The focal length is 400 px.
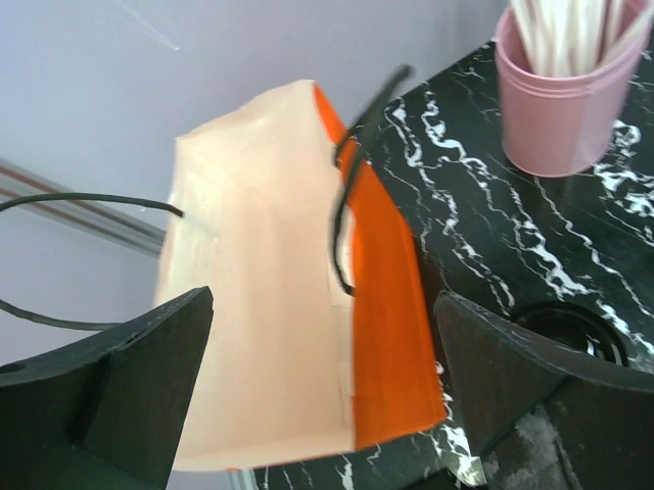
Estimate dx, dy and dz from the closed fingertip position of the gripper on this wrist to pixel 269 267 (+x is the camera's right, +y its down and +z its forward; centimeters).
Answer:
(-5.3, -0.1, 22.2)

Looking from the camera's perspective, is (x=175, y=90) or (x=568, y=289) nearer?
(x=568, y=289)

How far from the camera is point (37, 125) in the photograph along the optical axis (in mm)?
399

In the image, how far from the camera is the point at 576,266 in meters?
0.389

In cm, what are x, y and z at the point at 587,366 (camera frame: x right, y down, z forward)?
(5.2, 2.4, 7.9)

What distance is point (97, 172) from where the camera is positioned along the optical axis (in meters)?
0.474

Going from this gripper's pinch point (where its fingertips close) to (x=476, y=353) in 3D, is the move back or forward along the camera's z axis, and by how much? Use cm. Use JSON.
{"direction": "back", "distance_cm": 4.0}

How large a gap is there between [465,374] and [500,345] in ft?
0.084

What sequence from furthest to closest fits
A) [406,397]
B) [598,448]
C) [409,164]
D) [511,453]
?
[409,164] → [406,397] → [511,453] → [598,448]

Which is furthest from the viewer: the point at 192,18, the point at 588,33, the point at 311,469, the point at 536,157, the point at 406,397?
the point at 311,469

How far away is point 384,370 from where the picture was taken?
0.226 m

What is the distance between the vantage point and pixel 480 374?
0.348 ft

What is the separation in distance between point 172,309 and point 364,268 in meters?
0.111

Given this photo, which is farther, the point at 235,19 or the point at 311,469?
the point at 311,469

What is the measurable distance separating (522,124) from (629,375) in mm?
345

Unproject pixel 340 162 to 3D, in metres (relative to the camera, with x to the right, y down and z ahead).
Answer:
(0.007, -0.046, 0.214)

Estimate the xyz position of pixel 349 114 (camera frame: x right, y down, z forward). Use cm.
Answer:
(2.9, -18.2, 54.0)

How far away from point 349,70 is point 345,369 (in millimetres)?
402

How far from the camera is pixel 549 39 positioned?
329 millimetres

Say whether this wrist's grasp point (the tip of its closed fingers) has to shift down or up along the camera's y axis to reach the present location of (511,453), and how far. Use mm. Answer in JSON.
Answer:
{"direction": "down", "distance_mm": 27}

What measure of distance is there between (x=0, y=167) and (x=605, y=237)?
2.028 ft

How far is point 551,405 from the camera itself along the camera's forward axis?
74mm

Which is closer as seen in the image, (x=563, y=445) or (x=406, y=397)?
(x=563, y=445)

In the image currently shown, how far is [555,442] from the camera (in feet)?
0.238

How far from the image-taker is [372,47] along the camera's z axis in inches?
18.09

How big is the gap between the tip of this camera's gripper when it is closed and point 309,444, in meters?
0.072

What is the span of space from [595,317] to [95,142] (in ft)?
1.673
